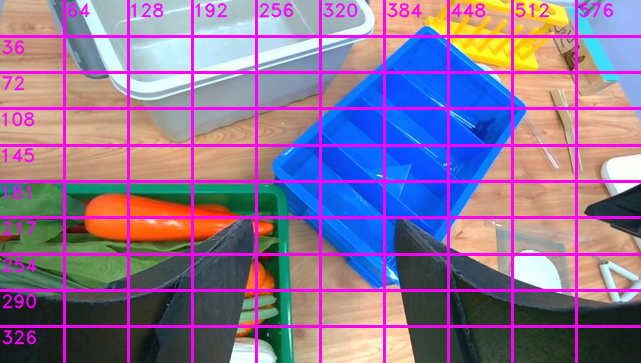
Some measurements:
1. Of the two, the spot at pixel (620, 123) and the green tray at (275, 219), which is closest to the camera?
The green tray at (275, 219)
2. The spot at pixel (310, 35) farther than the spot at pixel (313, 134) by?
11.6 cm
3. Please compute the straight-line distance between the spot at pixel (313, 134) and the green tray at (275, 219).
10.6 cm
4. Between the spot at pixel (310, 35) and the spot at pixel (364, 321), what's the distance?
41.0 cm
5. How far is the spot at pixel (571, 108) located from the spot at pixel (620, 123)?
11.5 cm
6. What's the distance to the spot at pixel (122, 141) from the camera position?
41.0 cm
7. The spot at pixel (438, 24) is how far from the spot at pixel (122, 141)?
55.9 cm
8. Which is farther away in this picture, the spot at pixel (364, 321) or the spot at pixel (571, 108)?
The spot at pixel (571, 108)
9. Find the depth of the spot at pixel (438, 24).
60.2 cm
